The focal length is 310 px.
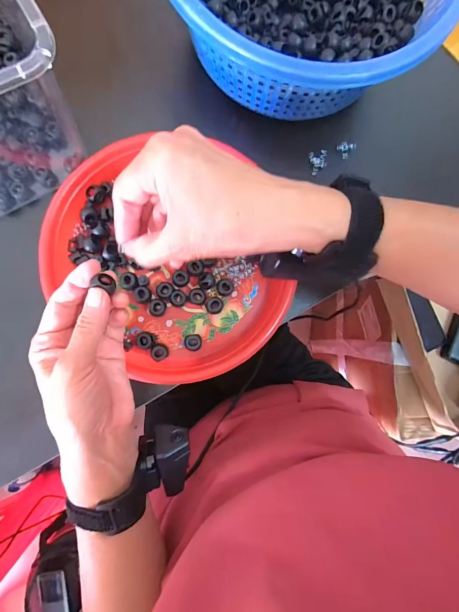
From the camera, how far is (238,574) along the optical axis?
0.219 metres

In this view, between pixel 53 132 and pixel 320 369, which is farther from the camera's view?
pixel 320 369

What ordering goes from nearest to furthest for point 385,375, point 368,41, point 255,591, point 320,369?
point 255,591 → point 368,41 → point 320,369 → point 385,375

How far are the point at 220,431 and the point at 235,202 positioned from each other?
288mm

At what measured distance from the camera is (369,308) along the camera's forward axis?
2.333 feet

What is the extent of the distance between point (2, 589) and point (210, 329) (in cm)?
126.6

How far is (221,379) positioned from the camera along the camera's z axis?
18.02 inches

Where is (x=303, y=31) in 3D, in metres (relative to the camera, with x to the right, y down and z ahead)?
(0.074, -0.274, 0.306)

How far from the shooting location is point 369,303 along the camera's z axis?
0.710 m

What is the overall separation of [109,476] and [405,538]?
20.6cm

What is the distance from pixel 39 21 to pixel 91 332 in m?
0.193

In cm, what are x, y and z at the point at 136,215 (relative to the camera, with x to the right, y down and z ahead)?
(-6.5, -6.4, 21.6)

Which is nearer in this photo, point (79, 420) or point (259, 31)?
point (79, 420)

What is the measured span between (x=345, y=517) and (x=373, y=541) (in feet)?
0.079

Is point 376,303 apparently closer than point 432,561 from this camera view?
No

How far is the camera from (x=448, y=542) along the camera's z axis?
0.576 ft

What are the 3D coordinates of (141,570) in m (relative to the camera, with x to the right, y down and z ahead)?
(-0.075, 0.225, 0.261)

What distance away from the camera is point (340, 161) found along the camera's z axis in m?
0.349

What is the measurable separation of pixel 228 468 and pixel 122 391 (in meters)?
0.138

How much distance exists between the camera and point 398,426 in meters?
0.594

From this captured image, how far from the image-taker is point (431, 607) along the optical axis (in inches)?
6.36

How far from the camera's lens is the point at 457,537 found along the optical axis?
174 millimetres

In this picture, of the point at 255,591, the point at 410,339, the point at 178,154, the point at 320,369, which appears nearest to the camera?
the point at 178,154
